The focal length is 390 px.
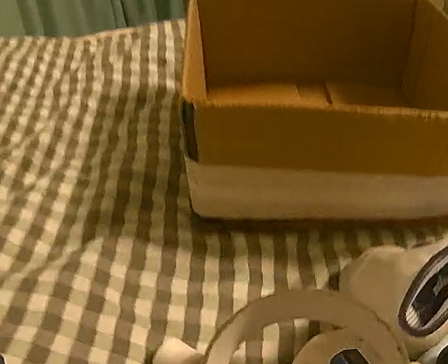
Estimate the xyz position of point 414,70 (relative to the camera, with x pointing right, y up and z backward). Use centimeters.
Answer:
(19.1, 11.5, -35.1)

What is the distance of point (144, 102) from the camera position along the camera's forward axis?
1.211 ft

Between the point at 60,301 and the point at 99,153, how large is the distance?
15.8cm

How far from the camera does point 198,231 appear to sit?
0.262m

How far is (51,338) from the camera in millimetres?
162

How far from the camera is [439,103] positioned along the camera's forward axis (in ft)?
1.006

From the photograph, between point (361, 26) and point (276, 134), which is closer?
point (276, 134)

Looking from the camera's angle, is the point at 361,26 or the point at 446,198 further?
the point at 361,26

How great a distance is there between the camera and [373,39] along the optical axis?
351 millimetres

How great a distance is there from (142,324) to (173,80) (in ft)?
0.882

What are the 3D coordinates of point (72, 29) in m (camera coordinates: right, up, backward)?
(-0.629, 0.688, -1.540)

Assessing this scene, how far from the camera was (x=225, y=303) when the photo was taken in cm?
22.2

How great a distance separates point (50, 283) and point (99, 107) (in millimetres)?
218

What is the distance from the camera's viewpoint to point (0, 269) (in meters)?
0.199

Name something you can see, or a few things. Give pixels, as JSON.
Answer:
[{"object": "white tape ring", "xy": [301, 306]}]

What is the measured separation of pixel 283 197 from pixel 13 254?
0.170 metres

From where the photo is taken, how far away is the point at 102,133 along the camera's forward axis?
1.097ft

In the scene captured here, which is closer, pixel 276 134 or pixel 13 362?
pixel 13 362
